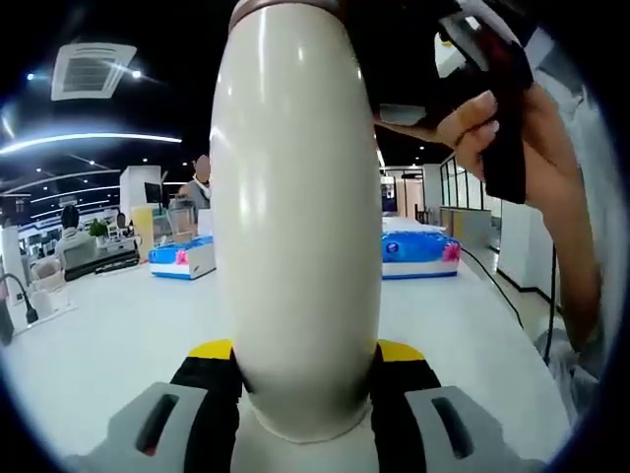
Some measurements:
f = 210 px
Query: depth from camera for the point at x=280, y=281
(in centimeters)
Result: The distance from the camera to the point at x=280, y=281 is 5.9 cm.
Query: What is the distance between the camera and the point at x=267, y=112, in centimeters?
Result: Along the camera's viewing axis, the point at x=267, y=112 is 5.2 cm out.
Query: what is distance of the point at x=422, y=250 to the camera
(in centimeters)
Result: The range from the camera to the point at x=422, y=250 is 26.7 cm.
Query: How far back from the lens is the point at x=421, y=261, in centimeters?
Result: The range from the camera to the point at x=421, y=261 is 27.0 cm.
Query: Between the point at x=421, y=261 and the point at x=293, y=307, how far is it, in centimeters?
Result: Measured in 3D, the distance from the point at x=293, y=307 to the point at x=421, y=261 is 26.2 cm.
Query: The point at x=278, y=200 and the point at x=388, y=239: how much farther off is the second one, in centimeters?
Result: The point at x=388, y=239 is more remote from the camera than the point at x=278, y=200 by 22.3 cm.
Query: does the camera sit more than 10 cm from the point at x=293, y=307
Result: no
